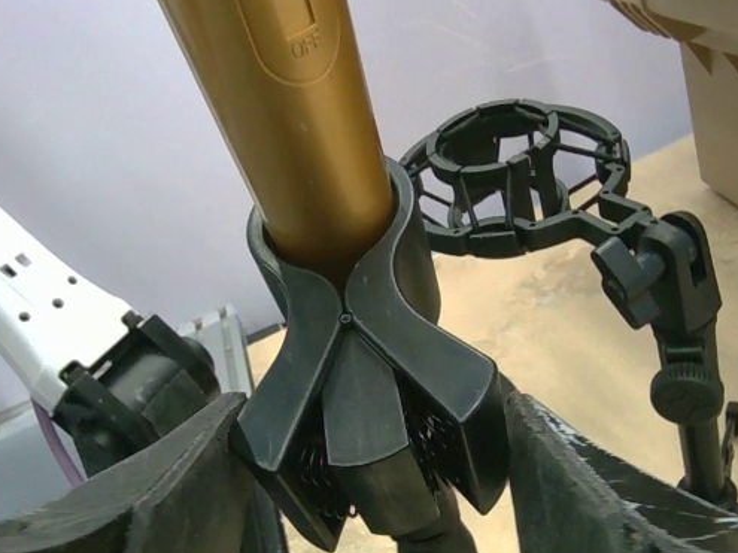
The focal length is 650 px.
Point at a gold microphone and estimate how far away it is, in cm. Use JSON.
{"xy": [260, 15], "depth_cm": 11.3}
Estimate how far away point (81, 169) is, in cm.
61.4
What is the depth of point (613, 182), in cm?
23.0
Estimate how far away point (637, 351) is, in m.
0.449
